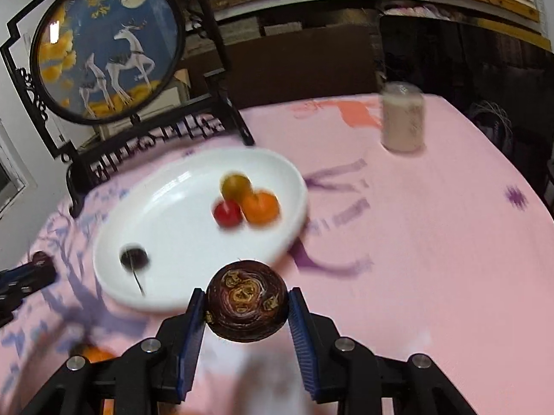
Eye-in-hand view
Give me the width of the dark brown fruit at <246, 296>, please. Roughly is fine. Say it as you would aloud.
four centimetres

Of the two, the white plate and the dark brown fruit at <246, 296>, which is closest to the camera?
the dark brown fruit

